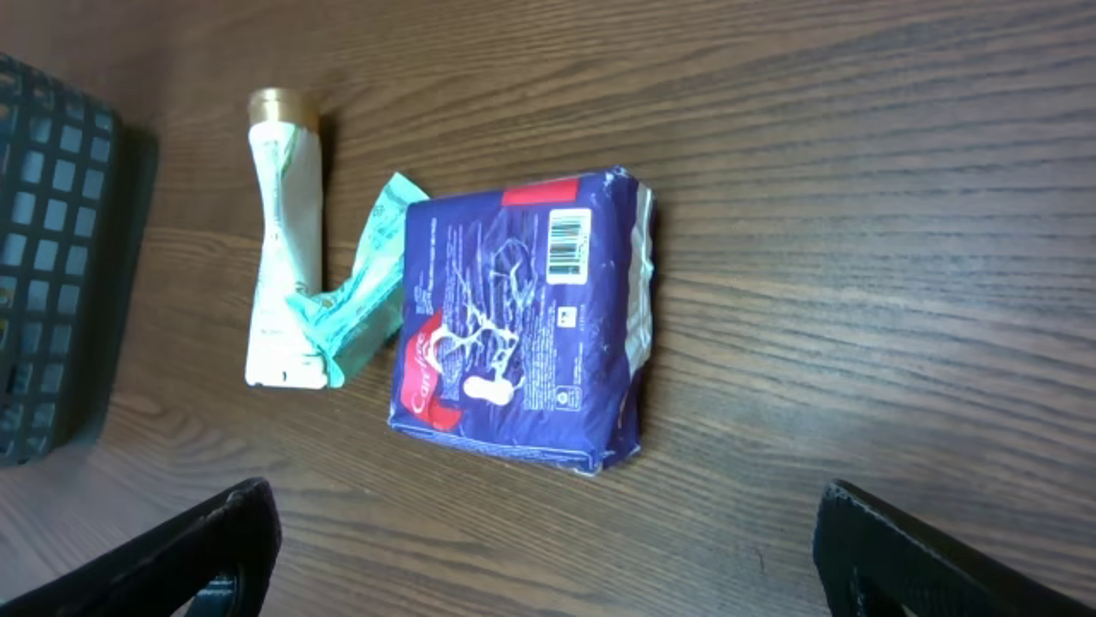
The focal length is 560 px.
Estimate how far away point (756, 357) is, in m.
0.254
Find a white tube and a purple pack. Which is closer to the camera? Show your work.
White tube: at (283, 136), depth ~ 38.5 cm
Purple pack: at (523, 353), depth ~ 24.4 cm
Depths: 24.4 < 38.5
Closer to the camera: purple pack
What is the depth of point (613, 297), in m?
0.234
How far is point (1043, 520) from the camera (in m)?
0.197
